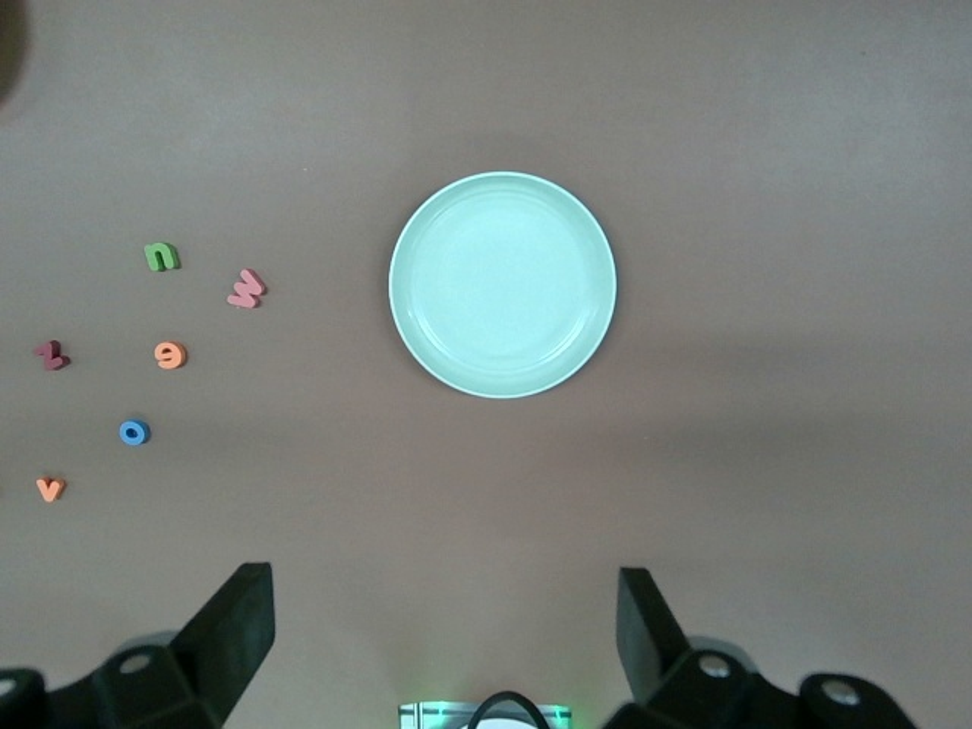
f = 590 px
You point straight at the blue plate at 501,280 after moving 3 centimeters to the right and 9 centimeters up.
Looking down the gripper's axis, the fingertips are behind the blue plate at 501,280 by 38 centimeters.
